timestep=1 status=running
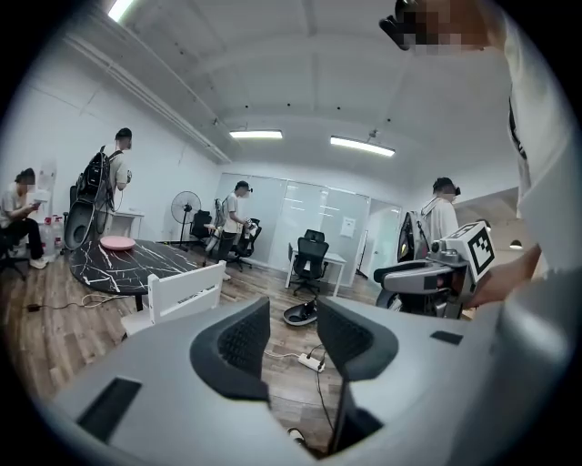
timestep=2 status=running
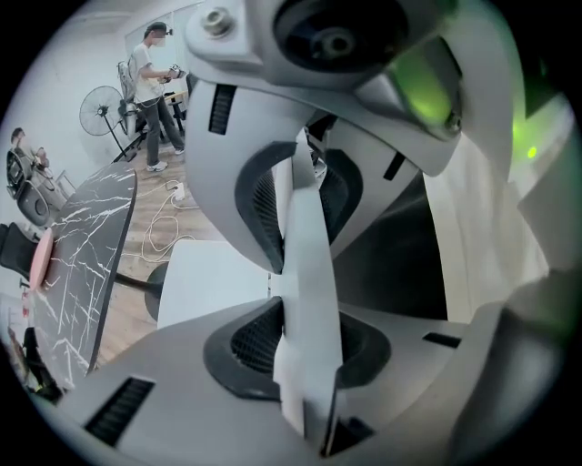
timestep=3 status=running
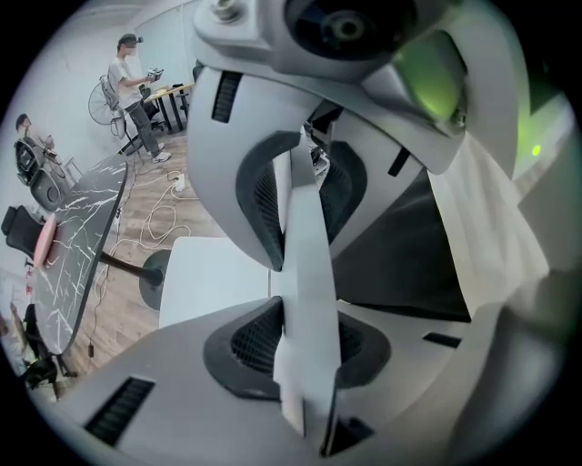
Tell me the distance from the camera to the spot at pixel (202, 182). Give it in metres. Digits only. 0.08
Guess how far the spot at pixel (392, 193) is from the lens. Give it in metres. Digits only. 0.09
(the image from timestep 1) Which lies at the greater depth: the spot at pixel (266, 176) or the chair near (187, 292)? spot at pixel (266, 176)
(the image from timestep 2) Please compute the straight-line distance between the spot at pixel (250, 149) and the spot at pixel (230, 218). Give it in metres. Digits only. 0.05
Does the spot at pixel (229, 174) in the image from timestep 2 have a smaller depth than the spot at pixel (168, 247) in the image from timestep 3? yes
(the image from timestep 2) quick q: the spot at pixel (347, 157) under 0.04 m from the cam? no
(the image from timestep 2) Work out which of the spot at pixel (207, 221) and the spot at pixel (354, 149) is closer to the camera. spot at pixel (354, 149)
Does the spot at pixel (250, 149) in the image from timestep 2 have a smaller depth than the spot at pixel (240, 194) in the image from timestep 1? yes
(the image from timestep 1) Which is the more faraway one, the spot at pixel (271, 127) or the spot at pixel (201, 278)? spot at pixel (271, 127)
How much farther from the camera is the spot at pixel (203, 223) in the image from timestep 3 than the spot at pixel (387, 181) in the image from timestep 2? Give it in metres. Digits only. 0.87
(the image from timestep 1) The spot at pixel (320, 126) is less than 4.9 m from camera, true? yes
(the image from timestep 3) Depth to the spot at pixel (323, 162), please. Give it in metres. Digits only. 1.29
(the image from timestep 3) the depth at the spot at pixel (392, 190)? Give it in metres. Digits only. 0.08
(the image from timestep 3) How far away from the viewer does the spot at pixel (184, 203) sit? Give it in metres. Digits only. 1.00
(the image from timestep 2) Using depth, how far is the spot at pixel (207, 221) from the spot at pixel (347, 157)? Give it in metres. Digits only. 1.15
